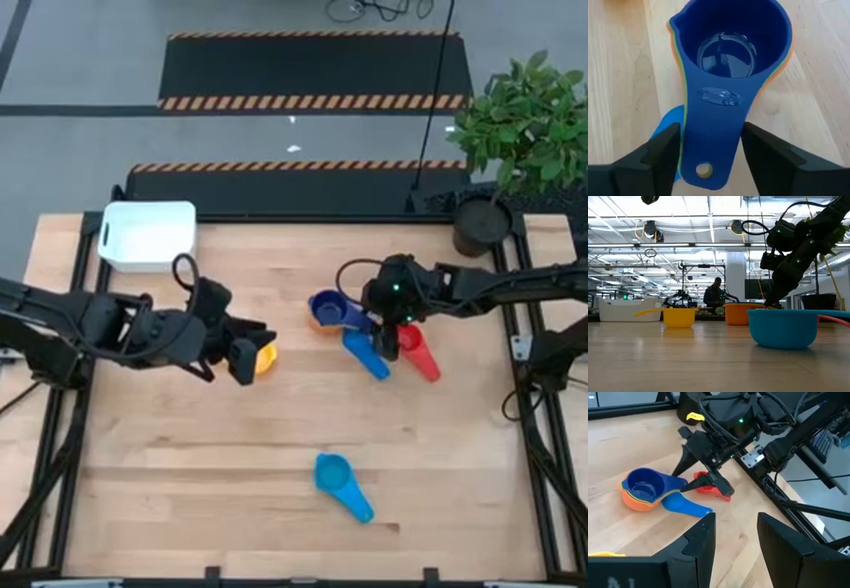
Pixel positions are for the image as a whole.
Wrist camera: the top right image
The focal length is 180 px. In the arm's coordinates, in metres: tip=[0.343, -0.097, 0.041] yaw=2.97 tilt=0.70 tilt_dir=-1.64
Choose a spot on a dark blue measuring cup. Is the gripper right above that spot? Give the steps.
Dark blue measuring cup: at (736, 44)
Where the gripper would land: (710, 129)
Offset right in the image ≈ 0.023 m
Offset up in the image ≈ 0.069 m
Image right, in the arm's axes = (cos(yaw), sin(yaw)) = (cos(2.97), sin(2.97)) = (-0.985, 0.171)
Image up, in the arm's axes = (-sin(yaw), cos(yaw)) = (-0.171, -0.985)
Move = offset right × image right + offset up × image up = 0.023 × (-0.985, 0.171) + 0.069 × (-0.171, -0.985) = (-0.034, -0.064) m
New position = tip + move = (0.343, -0.097) + (-0.034, -0.064) = (0.309, -0.161) m
Distance to move = √((-0.034)² + (-0.064)²) = 0.072 m
Lined up (within 0.02 m)? 0.072 ≥ 0.02, so no
